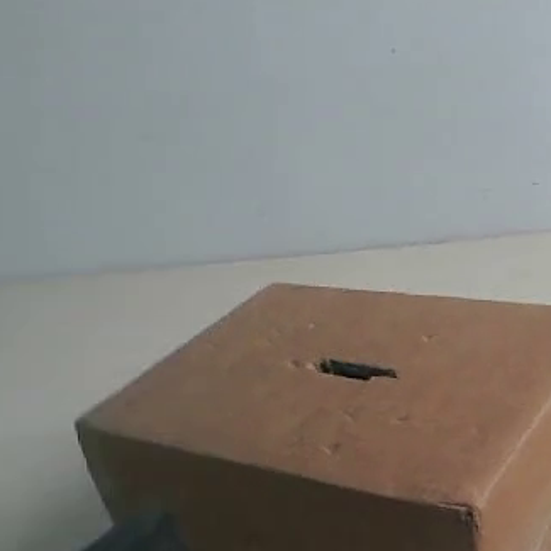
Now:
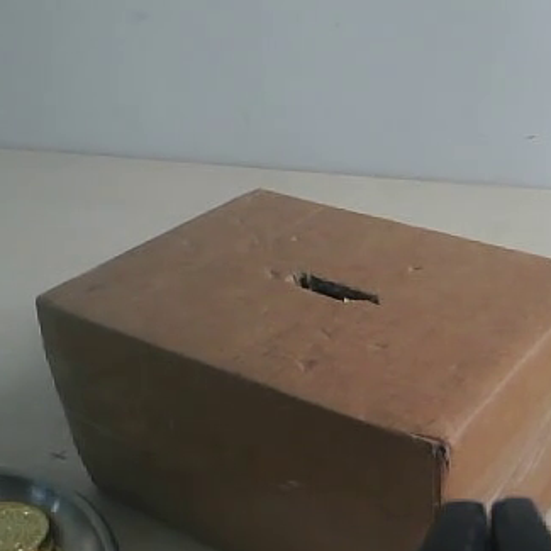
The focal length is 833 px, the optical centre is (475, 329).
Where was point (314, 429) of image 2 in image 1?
[348, 511]
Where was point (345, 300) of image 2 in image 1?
[364, 379]
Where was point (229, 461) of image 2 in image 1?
out of view
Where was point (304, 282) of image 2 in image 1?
[324, 367]
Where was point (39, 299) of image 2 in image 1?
[78, 422]
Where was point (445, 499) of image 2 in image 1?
out of view
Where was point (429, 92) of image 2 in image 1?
[429, 159]
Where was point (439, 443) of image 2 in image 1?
[467, 508]
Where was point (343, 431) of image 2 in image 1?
[375, 509]
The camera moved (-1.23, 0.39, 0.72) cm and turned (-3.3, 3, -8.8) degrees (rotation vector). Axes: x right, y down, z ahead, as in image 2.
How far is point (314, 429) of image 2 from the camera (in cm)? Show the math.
Match in image 1: (348, 511)
Lens distortion: small
Without the rotation = (348, 511) rotated by (3.3, -3, 8.8) degrees = (282, 438)
Parallax in x = 282 - 314 = -32 px
Pixels from centre = 282 - 475 = -193 px
Depth = (focal length * move right - pixels from centre * move ahead) / parallax = (833 * (-1.23) - (-193) * 0.72) / (-32) = (-1024.59 - (-138.96)) / (-32) = -885.63 / (-32) = 27.7 cm
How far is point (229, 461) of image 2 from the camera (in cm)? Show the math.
Match in image 1: out of view, so can't triangulate
Depth ~ 31.6 cm
